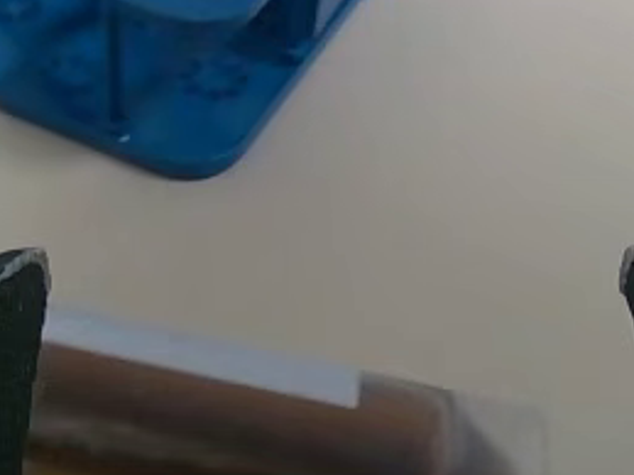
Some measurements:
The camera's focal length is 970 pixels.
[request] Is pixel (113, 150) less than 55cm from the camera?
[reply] Yes
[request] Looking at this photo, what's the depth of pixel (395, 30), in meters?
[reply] 0.29m
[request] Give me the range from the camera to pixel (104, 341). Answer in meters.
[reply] 0.17m
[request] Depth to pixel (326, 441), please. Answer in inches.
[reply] 6in
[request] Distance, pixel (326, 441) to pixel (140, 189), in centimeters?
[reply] 9cm
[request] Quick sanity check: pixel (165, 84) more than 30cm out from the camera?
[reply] No
